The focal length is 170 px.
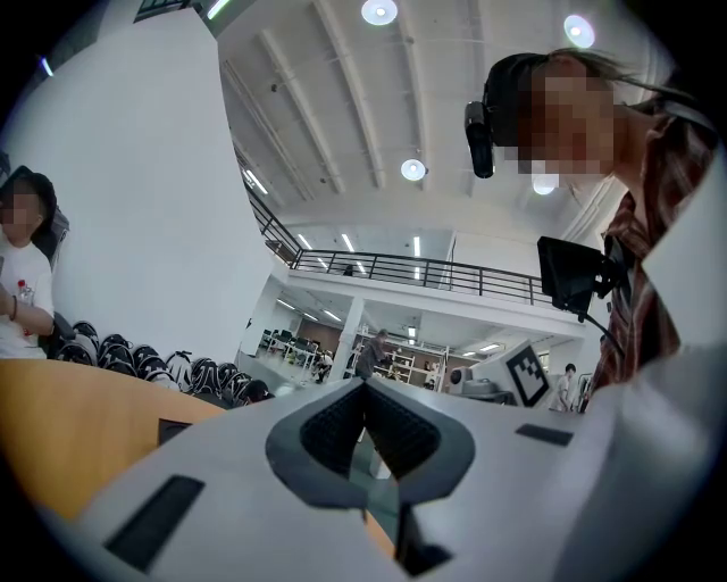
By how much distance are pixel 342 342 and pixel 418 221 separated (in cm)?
491.6

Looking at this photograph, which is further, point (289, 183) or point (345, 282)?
point (289, 183)

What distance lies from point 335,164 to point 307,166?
47.99 inches

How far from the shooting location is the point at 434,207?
18.808 ft

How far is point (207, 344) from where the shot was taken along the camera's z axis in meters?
1.78

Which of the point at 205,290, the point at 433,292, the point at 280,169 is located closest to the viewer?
the point at 205,290

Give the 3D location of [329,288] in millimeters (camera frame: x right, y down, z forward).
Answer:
(-982, -122, 4894)

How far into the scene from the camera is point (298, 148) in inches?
200.86

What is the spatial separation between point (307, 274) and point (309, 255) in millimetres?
1537

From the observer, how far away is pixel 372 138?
437.1cm

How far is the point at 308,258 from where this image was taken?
21.721 ft

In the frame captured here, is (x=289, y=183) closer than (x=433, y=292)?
No

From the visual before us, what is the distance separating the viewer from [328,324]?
782.1 centimetres

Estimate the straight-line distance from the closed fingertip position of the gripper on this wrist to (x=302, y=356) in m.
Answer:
8.17

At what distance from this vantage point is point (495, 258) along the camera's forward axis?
5.07 metres

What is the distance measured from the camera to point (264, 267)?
2774 mm

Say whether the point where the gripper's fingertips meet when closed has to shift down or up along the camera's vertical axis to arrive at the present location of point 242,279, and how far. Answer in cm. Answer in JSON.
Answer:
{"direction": "up", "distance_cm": 26.1}

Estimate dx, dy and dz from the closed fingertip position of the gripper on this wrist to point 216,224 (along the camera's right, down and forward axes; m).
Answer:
(-1.939, -0.944, 1.641)

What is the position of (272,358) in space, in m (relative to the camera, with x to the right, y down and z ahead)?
(-4.081, 2.950, 6.823)

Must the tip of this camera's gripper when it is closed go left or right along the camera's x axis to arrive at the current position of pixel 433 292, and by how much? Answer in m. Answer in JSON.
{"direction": "right", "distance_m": 1.711}

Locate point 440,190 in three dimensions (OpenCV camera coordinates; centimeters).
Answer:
(280.5, -376.1, 547.2)

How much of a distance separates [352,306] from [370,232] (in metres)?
4.05

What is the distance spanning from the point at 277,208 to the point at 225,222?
23.608 ft

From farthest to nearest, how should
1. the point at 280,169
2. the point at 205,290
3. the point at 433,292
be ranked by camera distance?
the point at 280,169 > the point at 433,292 > the point at 205,290

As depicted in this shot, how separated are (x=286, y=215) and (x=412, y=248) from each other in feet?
20.22

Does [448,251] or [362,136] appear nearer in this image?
[362,136]

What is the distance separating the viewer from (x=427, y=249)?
23.491ft
